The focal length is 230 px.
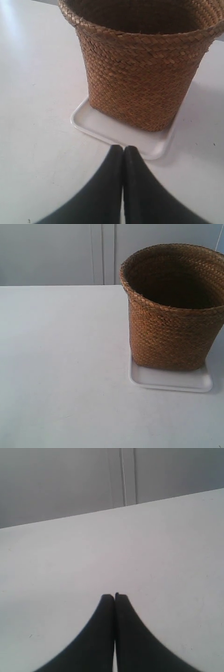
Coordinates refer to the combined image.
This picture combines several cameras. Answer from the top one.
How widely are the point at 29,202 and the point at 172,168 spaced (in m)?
0.230

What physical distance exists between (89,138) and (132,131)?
0.083 metres

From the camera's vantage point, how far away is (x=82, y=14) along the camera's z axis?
1.311ft

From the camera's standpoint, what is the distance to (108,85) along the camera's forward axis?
1.198 feet

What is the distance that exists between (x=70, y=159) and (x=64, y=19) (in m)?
0.529

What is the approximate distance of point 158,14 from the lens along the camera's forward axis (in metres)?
0.449

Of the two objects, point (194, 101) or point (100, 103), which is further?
point (194, 101)

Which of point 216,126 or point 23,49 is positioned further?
point 23,49

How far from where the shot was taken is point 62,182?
1.244 ft

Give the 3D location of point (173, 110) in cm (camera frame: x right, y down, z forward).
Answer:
(11.0, -0.3, 40.8)

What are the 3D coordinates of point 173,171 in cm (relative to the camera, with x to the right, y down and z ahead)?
(10.4, 9.9, 38.6)

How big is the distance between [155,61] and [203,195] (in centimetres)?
22.5

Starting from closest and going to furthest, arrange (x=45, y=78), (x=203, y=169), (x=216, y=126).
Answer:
(x=203, y=169)
(x=216, y=126)
(x=45, y=78)

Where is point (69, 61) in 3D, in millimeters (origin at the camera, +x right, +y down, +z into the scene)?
(-111, -132, 600)

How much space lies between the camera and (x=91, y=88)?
1.364 ft

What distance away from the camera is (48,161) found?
15.94 inches

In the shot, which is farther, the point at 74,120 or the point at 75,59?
the point at 75,59

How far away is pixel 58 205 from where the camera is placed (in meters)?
0.357

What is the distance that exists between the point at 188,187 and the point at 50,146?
24.7 cm

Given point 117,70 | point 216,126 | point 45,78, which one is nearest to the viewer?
point 117,70

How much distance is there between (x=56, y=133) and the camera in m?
0.443

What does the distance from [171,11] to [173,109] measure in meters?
0.189

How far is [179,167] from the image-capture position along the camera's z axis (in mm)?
392
